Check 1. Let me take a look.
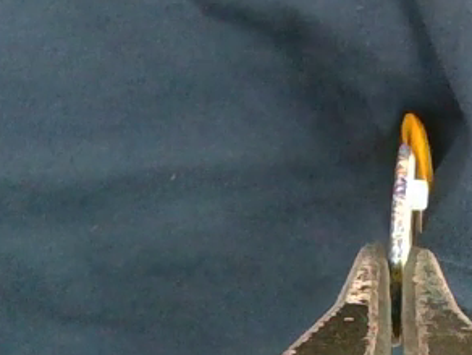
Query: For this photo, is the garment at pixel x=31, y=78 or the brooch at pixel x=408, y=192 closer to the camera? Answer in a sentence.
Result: For the garment at pixel x=31, y=78 versus the brooch at pixel x=408, y=192, closer to the camera is the brooch.
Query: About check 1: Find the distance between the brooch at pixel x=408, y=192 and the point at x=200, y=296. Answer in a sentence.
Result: Measured point to point, the brooch at pixel x=408, y=192 and the point at x=200, y=296 are 6.4 cm apart.
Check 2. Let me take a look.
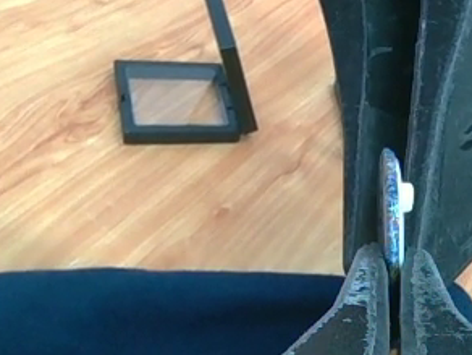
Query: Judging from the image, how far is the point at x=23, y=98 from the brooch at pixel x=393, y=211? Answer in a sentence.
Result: The direct distance between the point at x=23, y=98 and the brooch at pixel x=393, y=211 works out to 35.0 cm.
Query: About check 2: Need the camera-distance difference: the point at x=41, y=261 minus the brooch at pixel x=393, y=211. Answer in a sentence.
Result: Seen from the camera, the point at x=41, y=261 lies further off than the brooch at pixel x=393, y=211 by about 22.8 cm.
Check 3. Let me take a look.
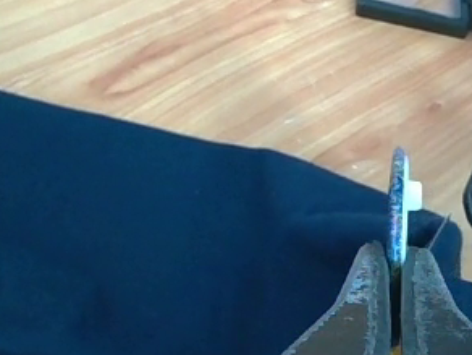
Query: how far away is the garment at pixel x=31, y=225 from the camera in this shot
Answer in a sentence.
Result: The camera's distance to the garment at pixel x=31, y=225 comes out to 30.7 cm.
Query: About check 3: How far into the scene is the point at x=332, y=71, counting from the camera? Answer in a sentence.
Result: The camera is separated from the point at x=332, y=71 by 37.8 cm.
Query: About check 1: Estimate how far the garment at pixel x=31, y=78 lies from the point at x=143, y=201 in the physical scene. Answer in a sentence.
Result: The direct distance between the point at x=143, y=201 and the garment at pixel x=31, y=78 works out to 3.7 cm.
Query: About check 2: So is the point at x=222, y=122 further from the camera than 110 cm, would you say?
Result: no
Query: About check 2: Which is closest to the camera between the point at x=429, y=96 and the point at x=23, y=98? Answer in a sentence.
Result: Looking at the point at x=429, y=96 and the point at x=23, y=98, the camera sits closer to the point at x=429, y=96.
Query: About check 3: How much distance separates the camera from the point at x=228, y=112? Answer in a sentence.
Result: Looking through the camera, the point at x=228, y=112 is about 35.8 cm away.
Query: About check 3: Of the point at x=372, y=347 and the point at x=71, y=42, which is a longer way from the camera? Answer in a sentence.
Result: Comparing how far the point at x=372, y=347 and the point at x=71, y=42 are from the camera, the farther is the point at x=71, y=42.
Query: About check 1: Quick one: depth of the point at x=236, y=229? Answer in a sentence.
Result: The distance between the lens and the point at x=236, y=229 is 17.9 cm.
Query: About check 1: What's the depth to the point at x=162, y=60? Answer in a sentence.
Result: The z-distance from the camera to the point at x=162, y=60 is 17.9 cm.
